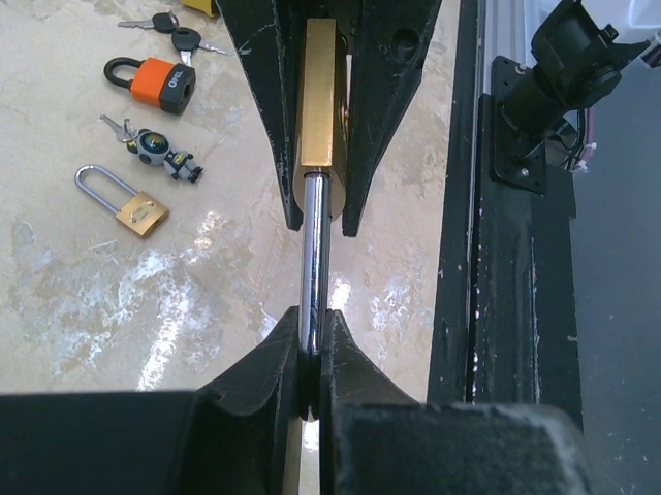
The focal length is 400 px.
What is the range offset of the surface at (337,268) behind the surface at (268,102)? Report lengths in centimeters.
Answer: 21.9
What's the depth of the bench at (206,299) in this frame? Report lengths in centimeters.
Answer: 30.7
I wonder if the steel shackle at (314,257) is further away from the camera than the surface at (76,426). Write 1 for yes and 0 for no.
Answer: 1
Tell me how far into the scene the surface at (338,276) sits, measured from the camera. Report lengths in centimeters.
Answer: 34.7
